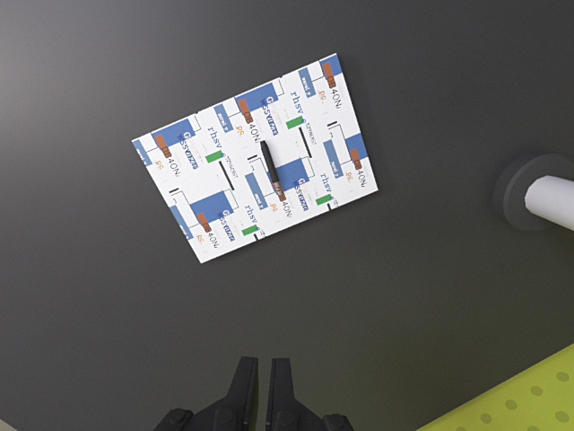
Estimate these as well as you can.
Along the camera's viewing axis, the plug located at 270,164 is 31.3 cm out.
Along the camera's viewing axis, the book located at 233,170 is 31.9 cm out.
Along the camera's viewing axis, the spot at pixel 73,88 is 29.3 cm out.
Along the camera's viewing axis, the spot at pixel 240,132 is 30.7 cm out.
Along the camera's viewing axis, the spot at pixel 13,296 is 35.4 cm out.
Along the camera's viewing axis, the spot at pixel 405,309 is 41.7 cm out.
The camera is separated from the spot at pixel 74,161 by 31.4 cm.
